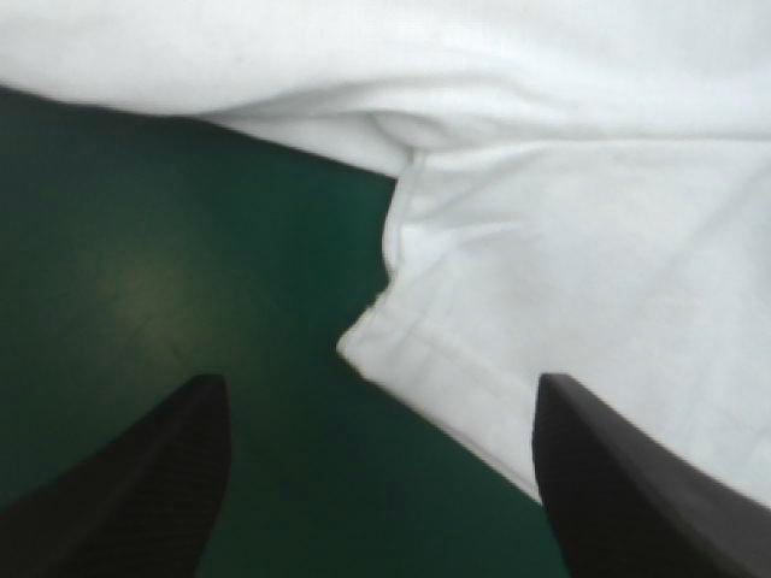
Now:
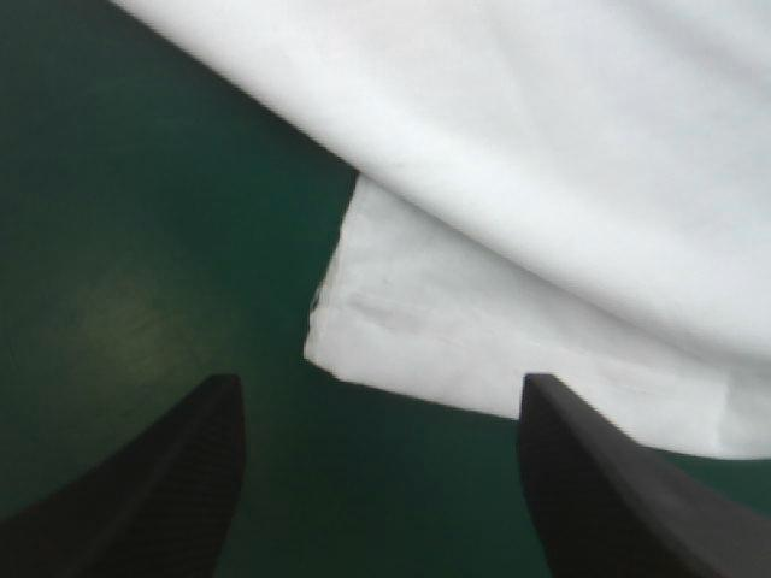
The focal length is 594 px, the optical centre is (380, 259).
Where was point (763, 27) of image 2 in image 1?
out of view
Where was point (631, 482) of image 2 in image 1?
on the gripper
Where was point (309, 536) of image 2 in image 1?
out of view
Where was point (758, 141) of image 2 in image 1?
out of view
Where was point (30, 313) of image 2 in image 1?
[266, 496]
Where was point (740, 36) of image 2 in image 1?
out of view
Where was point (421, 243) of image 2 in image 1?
hidden
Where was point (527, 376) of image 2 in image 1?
on the gripper
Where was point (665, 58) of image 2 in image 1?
out of view
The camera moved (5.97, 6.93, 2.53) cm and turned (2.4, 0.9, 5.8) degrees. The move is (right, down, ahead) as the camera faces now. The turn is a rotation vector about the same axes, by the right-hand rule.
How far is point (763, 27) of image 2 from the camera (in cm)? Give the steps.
Same point in image 1: out of view, so can't triangulate
Depth ~ 15.3 cm
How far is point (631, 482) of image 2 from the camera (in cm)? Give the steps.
Same point in image 1: it moves with the camera, so can't triangulate
Depth ~ 7.9 cm
